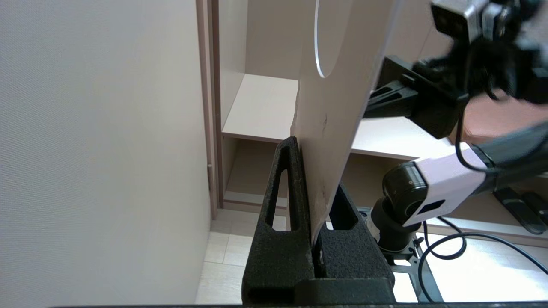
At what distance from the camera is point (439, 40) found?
3.632 ft

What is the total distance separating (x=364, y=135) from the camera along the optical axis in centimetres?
102.9

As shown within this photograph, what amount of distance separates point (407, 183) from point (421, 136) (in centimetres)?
77.7

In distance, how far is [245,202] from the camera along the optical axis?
121.9cm

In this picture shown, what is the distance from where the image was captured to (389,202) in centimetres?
46.6

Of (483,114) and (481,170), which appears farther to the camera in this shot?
(483,114)

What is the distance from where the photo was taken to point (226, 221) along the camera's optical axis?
1190 millimetres

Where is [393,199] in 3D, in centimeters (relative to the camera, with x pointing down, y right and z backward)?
(6.3, 18.7, -43.8)

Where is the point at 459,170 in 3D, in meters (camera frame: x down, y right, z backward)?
(0.015, 0.271, -0.405)

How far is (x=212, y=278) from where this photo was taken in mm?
1003

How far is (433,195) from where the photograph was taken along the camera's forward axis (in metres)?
0.413

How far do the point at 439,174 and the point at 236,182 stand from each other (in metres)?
0.974

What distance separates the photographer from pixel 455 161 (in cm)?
41.2

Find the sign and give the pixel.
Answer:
(329, 128)

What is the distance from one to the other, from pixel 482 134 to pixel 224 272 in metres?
0.994

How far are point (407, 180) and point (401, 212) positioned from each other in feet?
0.181
